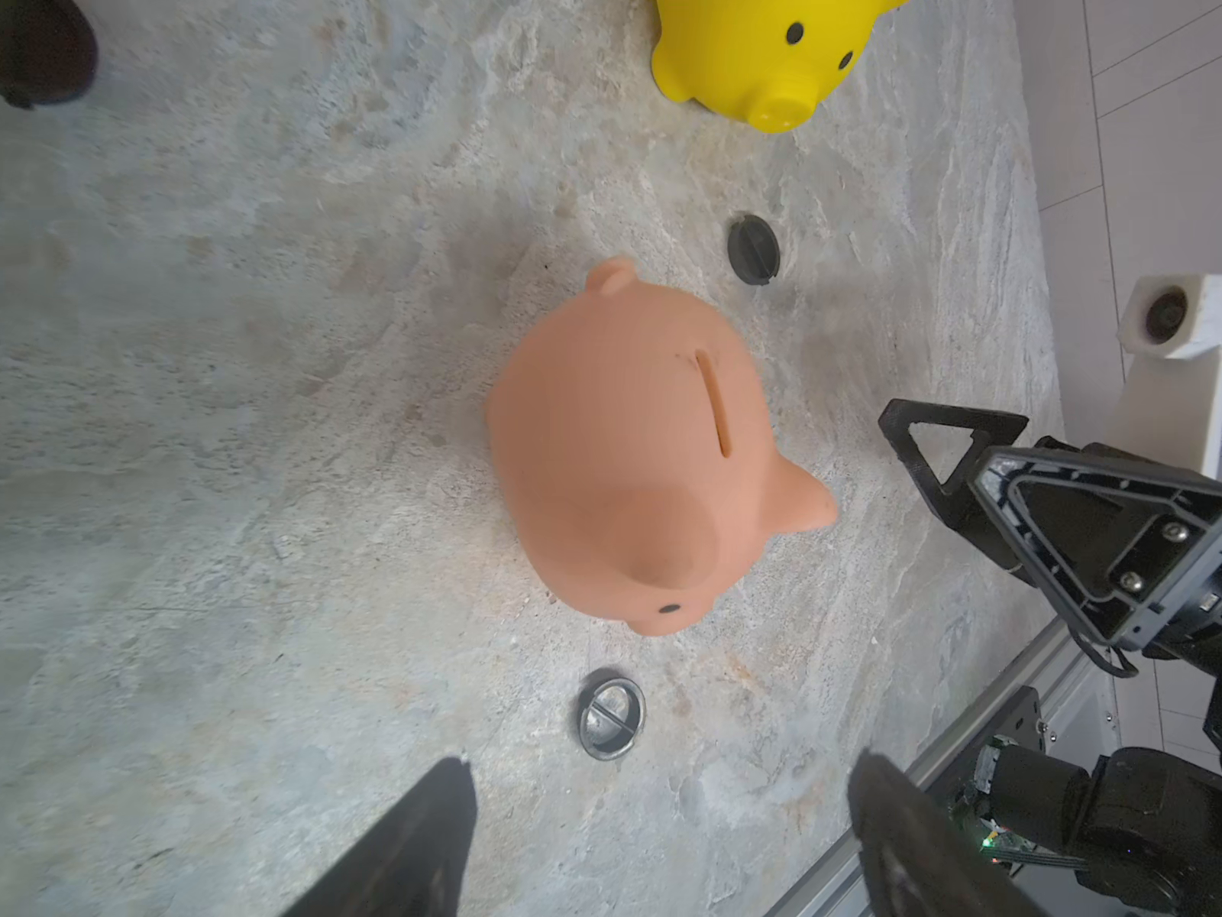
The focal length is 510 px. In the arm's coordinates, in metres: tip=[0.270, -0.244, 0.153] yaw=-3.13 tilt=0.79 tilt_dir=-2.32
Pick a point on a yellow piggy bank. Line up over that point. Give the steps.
Yellow piggy bank: at (758, 59)
Where the gripper would land: (472, 638)
Offset right in the image ≈ 0.103 m
Offset up in the image ≈ 0.237 m
Image right, in the arm's axes = (cos(yaw), sin(yaw)) = (cos(-3.13), sin(-3.13)) = (-1.000, -0.012)
Image up, in the arm's axes = (-sin(yaw), cos(yaw)) = (0.012, -1.000)
Move = offset right × image right + offset up × image up = 0.103 × (-1.000, -0.012) + 0.237 × (0.012, -1.000) = (-0.100, -0.238) m
New position = tip + move = (0.270, -0.244) + (-0.100, -0.238) = (0.170, -0.482) m
Distance to move = √((-0.100)² + (-0.238)²) = 0.258 m
Already lined up (within 0.02 m)? 0.258 ≥ 0.02, so no
